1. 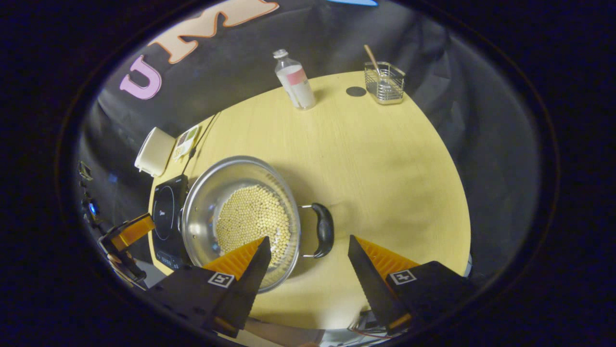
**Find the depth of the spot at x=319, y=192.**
27cm

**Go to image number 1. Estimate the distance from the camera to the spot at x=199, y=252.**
23cm

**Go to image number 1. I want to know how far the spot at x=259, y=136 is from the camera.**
38cm

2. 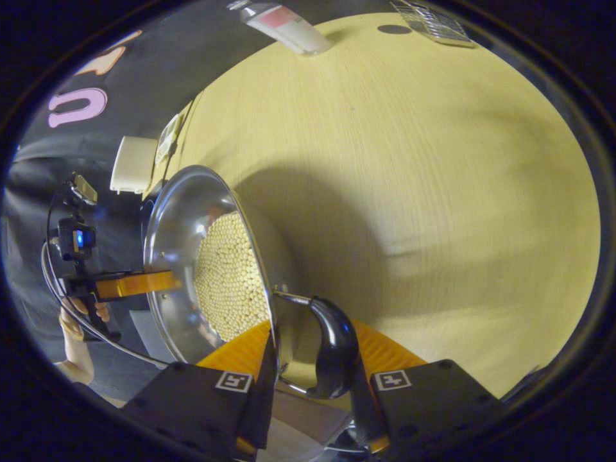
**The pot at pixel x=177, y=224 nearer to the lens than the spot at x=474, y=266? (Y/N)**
N

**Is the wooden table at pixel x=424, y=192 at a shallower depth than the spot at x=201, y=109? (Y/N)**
Y

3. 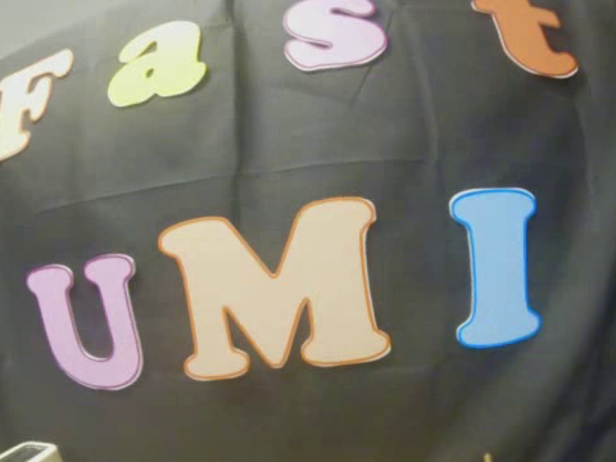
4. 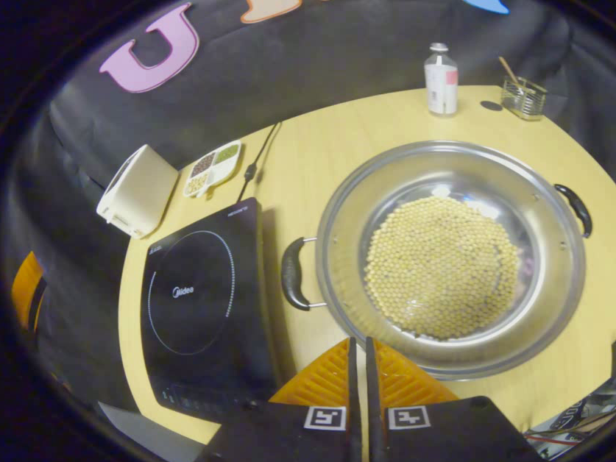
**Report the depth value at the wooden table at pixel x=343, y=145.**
42cm

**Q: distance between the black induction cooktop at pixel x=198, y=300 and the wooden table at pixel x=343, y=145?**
38cm

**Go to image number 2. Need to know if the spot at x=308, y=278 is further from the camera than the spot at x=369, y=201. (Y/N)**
Y

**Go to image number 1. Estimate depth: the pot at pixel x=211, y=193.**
29cm

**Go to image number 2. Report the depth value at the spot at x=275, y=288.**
12cm

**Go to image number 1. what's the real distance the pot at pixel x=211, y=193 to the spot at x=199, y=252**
16cm

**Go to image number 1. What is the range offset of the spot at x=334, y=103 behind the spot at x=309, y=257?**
13cm

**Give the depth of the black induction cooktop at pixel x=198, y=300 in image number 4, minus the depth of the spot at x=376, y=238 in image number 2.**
11cm

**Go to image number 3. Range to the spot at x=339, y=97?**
74cm

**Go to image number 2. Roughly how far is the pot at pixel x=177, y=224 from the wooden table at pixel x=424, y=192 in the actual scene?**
29cm

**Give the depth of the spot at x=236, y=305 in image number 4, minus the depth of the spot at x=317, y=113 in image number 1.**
-9cm

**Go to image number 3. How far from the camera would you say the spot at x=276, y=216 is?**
72cm

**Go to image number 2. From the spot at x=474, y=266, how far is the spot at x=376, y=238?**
9cm

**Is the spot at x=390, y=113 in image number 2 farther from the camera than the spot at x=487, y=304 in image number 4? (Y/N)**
N

